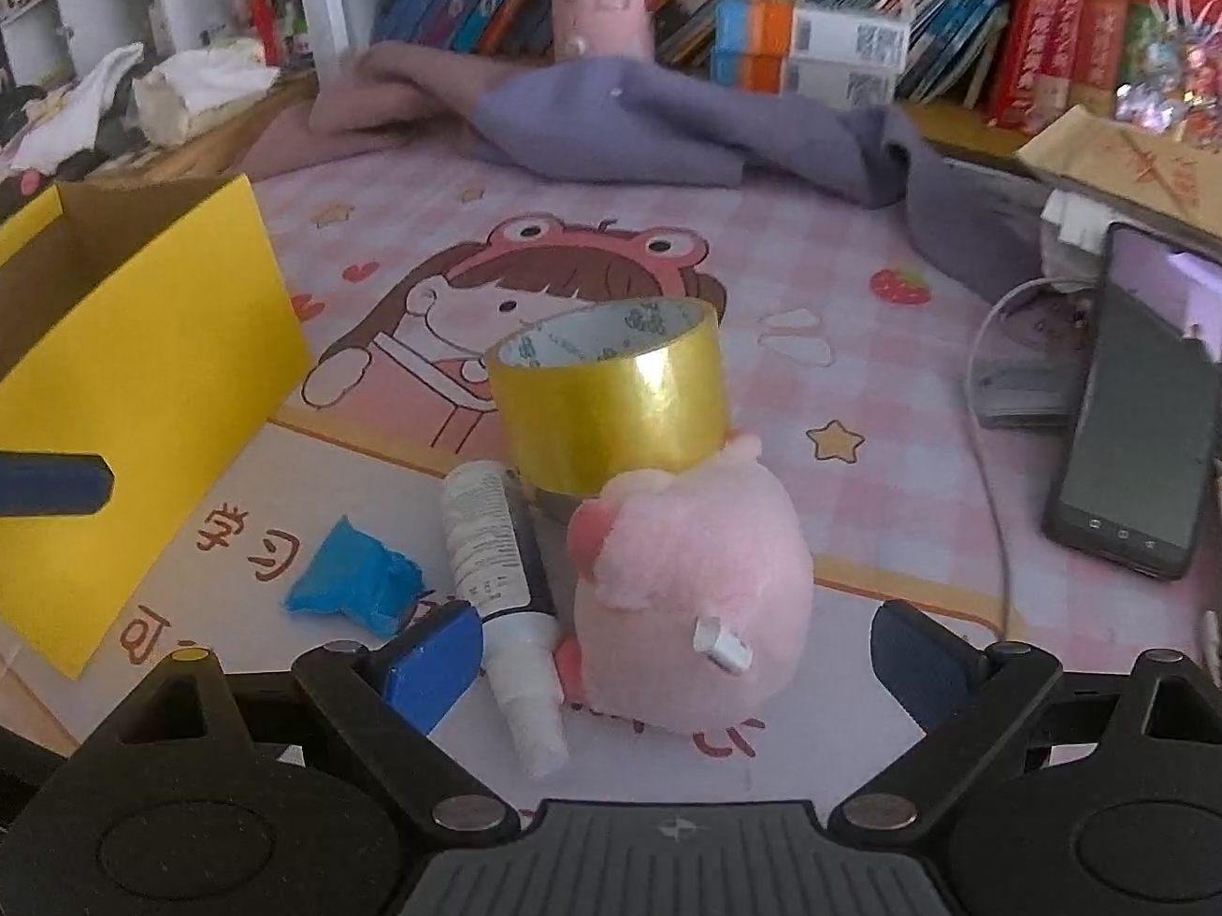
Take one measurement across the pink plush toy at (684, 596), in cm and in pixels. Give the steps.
Real span ≈ 7.0 cm
Opposite edges: (575, 632), (809, 556)
Span in the image = √((809 - 575)² + (632 - 556)²) = 246 px
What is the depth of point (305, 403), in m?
0.320
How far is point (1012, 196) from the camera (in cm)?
43.5
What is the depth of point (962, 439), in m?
0.302
